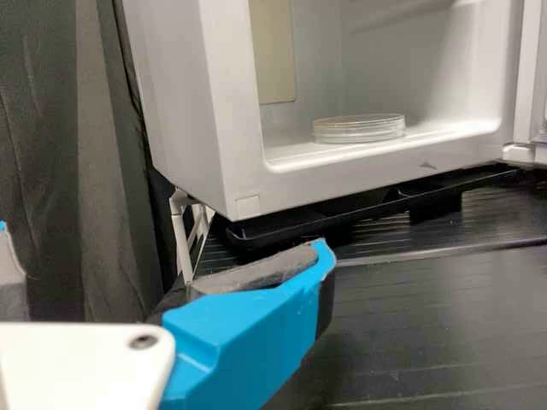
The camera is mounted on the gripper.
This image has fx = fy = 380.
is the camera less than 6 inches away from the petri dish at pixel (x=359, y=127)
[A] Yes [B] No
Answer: [B]
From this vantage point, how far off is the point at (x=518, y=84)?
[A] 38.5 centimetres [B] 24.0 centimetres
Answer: [A]
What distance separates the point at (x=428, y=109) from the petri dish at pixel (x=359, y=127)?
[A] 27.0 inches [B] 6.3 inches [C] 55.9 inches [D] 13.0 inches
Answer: [B]
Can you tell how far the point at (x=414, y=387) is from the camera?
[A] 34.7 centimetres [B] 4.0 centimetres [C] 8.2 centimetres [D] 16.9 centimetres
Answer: [D]
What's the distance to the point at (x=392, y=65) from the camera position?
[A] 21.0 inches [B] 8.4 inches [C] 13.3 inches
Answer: [A]
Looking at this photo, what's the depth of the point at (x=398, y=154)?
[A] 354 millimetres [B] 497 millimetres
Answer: [A]
